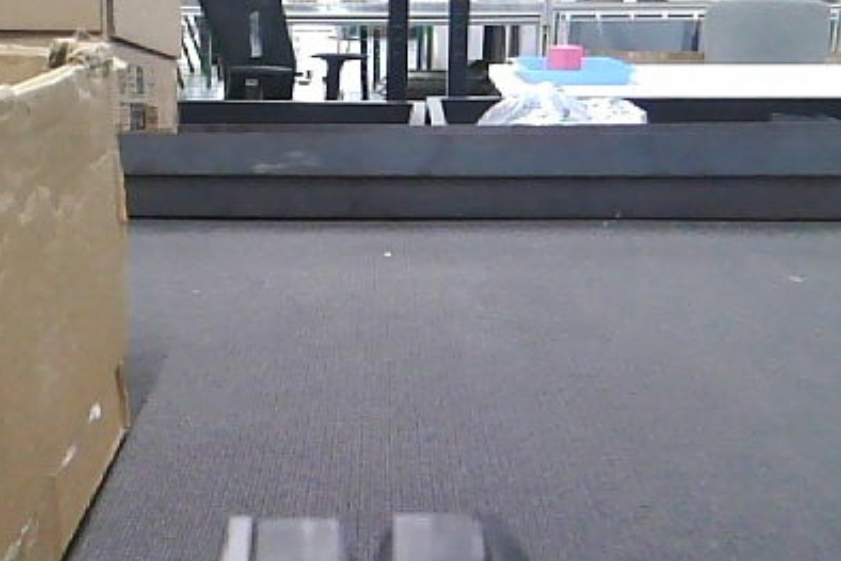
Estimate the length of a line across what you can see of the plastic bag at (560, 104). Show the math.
Physical size ≈ 20.7 cm
Edge pixels: (498, 104), (630, 104)
Size in the image = 630 − 498 = 132 px
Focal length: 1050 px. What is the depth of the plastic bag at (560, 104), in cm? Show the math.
Depth = focal length × physical size ÷ size in the image = 1050 × 20.7 ÷ 132 = 164.7 cm
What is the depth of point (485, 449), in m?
0.51
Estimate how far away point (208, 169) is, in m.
0.93
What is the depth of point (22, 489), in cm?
36.6
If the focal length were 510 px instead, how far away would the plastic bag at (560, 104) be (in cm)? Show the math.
Depth = focal length × physical size ÷ size in the image = 510 × 20.7 ÷ 132 = 80.0 cm
